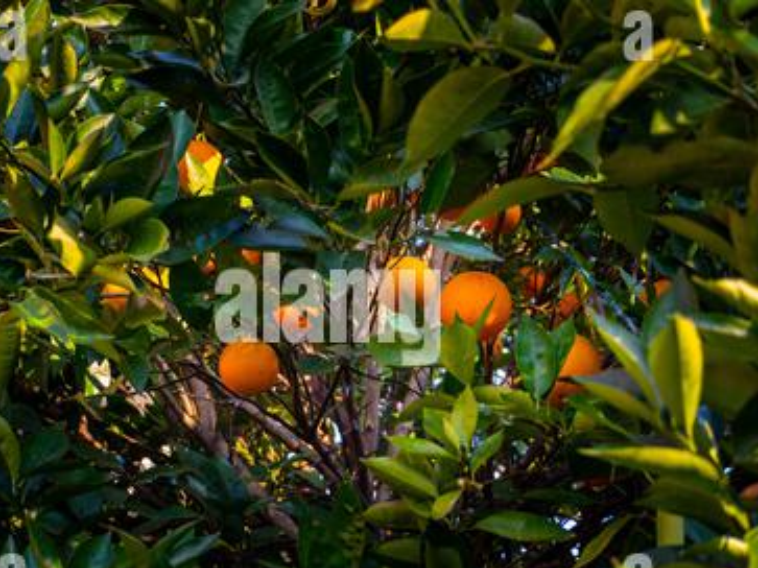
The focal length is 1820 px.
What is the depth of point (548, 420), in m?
1.65
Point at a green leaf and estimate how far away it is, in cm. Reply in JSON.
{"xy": [683, 163], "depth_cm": 130.1}
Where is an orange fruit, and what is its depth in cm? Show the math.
Position in the image: (575, 366)
Opposite edges: (554, 404), (591, 343)
Span in the image = √((591 - 554)² + (404 - 343)²) = 71 px
Actual span ≈ 6.9 cm
Depth = focal length · actual span / span in the image = 1820 · 6.9 / 71 = 176.9 cm
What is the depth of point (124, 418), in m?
2.22
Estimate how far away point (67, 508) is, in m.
1.81
